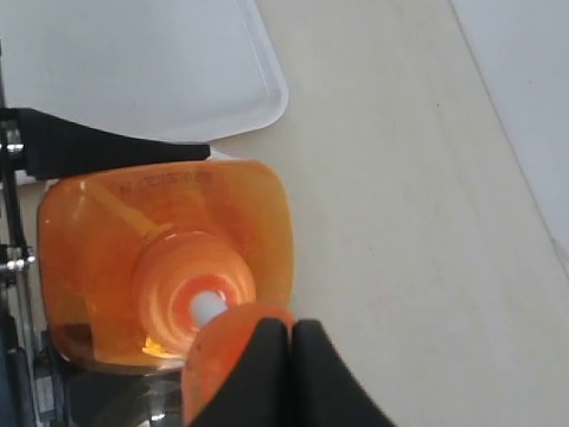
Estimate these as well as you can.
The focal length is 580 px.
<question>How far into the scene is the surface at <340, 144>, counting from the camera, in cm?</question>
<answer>46.7</answer>
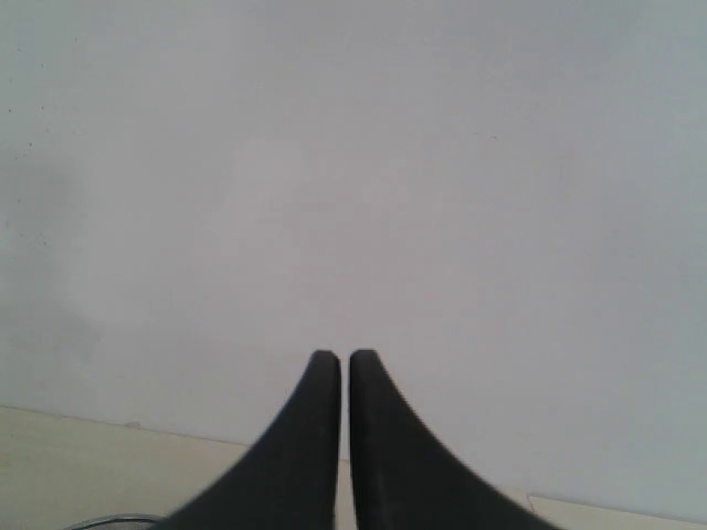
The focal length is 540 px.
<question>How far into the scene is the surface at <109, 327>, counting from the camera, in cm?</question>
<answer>76.2</answer>
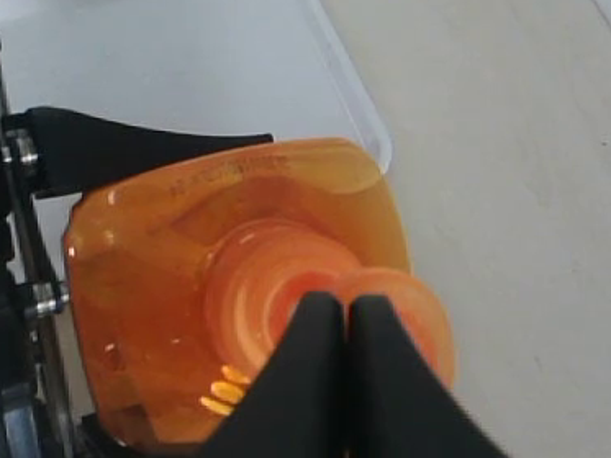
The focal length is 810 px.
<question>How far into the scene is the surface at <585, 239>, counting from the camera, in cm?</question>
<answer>44.0</answer>
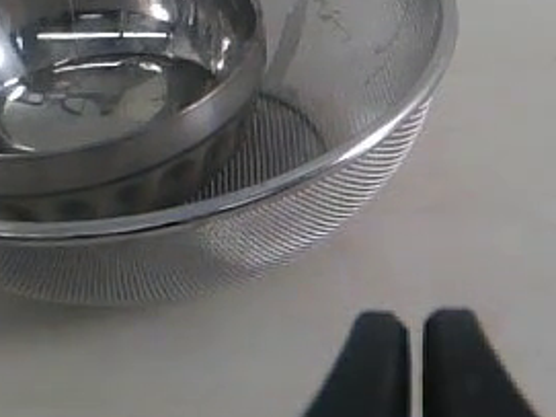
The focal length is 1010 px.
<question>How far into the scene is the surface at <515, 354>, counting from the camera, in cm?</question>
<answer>32.8</answer>
